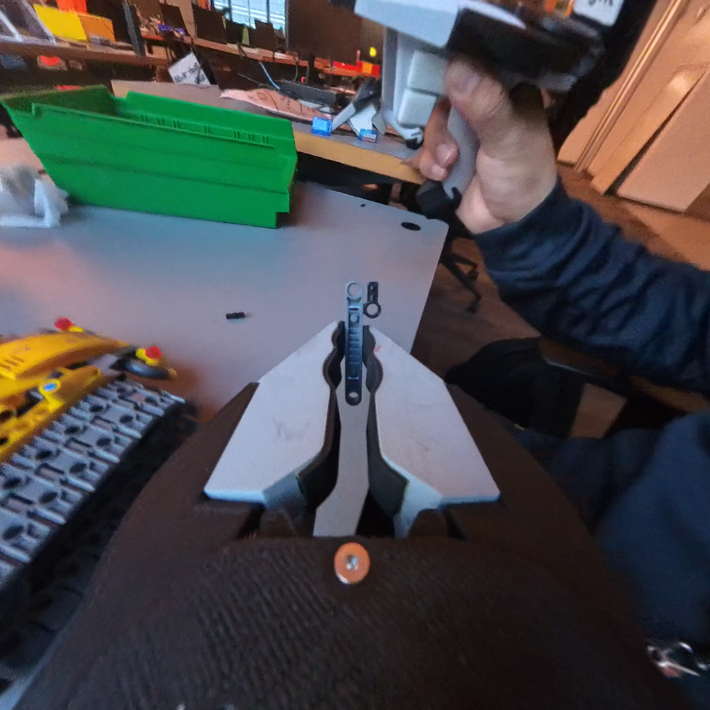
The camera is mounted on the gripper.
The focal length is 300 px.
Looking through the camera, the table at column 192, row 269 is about 320 mm away.
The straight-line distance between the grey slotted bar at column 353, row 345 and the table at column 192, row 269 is 272 mm.
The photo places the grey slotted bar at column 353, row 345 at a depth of 131 mm.
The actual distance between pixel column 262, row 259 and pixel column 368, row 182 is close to 353 mm.
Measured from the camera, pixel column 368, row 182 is 592 mm away.
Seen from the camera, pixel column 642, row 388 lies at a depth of 343 mm.
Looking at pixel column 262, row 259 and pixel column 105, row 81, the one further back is pixel column 105, row 81.
